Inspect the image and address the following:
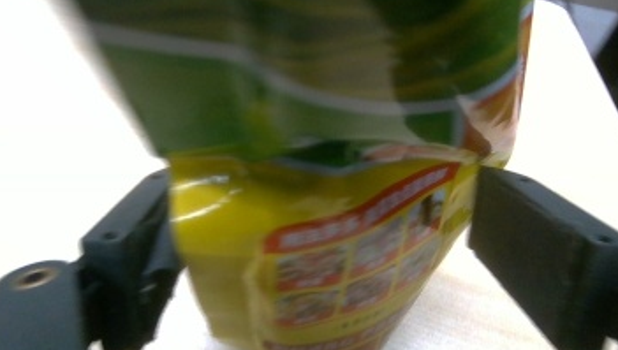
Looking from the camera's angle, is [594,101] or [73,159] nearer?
[73,159]

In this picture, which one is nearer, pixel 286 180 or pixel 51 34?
pixel 286 180

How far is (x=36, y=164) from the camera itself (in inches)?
7.68

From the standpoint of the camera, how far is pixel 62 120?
21.9 centimetres

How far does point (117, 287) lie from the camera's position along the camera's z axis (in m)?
0.063

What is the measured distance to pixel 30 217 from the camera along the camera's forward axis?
17.3cm

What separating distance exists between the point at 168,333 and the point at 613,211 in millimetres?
238

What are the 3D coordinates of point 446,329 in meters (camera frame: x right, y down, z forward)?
(0.055, 0.062, 0.158)

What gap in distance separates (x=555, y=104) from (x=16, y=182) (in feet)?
1.153

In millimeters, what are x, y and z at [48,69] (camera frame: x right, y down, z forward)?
(-178, -72, 252)

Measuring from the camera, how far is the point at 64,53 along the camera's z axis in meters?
0.266

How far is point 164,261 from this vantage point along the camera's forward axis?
6.9cm

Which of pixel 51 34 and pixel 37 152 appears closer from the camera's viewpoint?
pixel 37 152

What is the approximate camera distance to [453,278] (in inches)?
6.88

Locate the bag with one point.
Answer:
(312, 125)

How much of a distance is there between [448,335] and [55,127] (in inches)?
9.04

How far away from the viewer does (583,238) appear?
0.215 feet

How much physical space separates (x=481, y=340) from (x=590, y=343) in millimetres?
97
